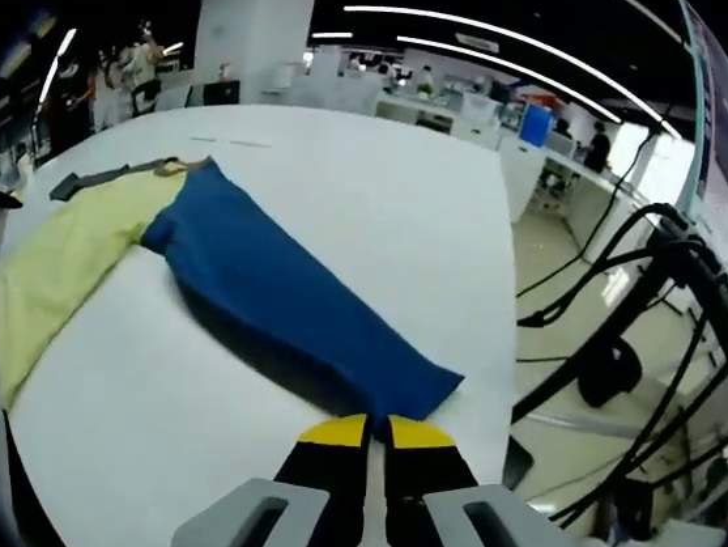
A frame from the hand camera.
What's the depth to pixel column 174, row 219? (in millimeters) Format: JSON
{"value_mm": 223}

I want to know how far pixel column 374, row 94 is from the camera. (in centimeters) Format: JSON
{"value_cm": 95.5}

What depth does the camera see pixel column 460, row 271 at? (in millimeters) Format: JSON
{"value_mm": 236}

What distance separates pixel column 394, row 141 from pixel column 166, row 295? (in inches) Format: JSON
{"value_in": 21.9}

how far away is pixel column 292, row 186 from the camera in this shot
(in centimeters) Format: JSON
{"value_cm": 33.3}

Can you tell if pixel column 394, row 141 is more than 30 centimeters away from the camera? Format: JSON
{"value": true}

